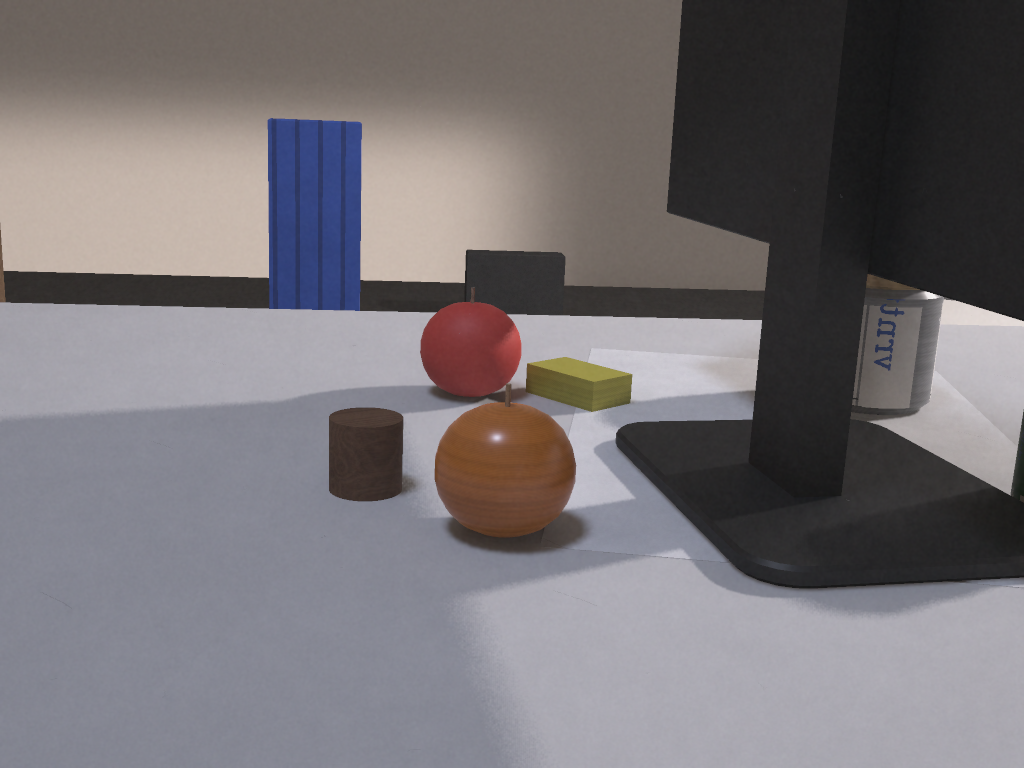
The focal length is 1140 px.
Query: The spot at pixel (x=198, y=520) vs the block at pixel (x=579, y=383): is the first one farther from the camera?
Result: no
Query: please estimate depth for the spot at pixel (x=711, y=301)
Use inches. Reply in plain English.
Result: Estimated at 193.1 inches.
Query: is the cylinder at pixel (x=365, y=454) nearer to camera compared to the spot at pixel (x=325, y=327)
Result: yes
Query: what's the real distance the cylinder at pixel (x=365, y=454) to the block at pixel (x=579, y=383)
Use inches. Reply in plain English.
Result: Roughly 8.7 inches.
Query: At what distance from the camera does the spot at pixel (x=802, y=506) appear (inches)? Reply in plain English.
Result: The spot at pixel (x=802, y=506) sits about 21.2 inches away.
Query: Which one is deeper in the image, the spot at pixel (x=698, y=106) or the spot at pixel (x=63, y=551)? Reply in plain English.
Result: The spot at pixel (x=698, y=106) is farther.
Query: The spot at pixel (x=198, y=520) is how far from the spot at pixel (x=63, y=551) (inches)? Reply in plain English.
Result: It comes to 2.4 inches.
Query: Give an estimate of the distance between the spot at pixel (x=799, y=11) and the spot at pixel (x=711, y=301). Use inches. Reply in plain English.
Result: Close to 174.3 inches.
